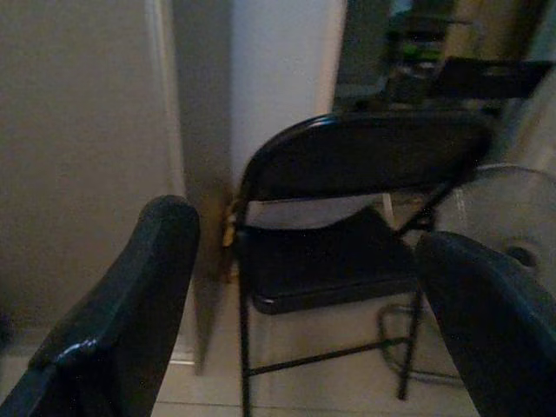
(1) Estimate depth: the spot at pixel (x=514, y=171).
[A] 815 millimetres
[B] 2089 millimetres
[C] 1305 millimetres
Solution: A
(2) What's the distance from my viewpoint to the spot at pixel (x=59, y=76)?
[A] 248 millimetres
[B] 517 millimetres
[C] 358 millimetres
Solution: B
(3) Please tell me the depth of the spot at pixel (x=469, y=367) as seen from the camera.
[A] 80 millimetres
[B] 233 millimetres
[C] 136 millimetres
[D] 47 millimetres
Solution: A
(4) which of the spot at pixel (x=461, y=367) and the spot at pixel (x=483, y=146) does the camera see from farther away
[A] the spot at pixel (x=483, y=146)
[B] the spot at pixel (x=461, y=367)
Solution: A
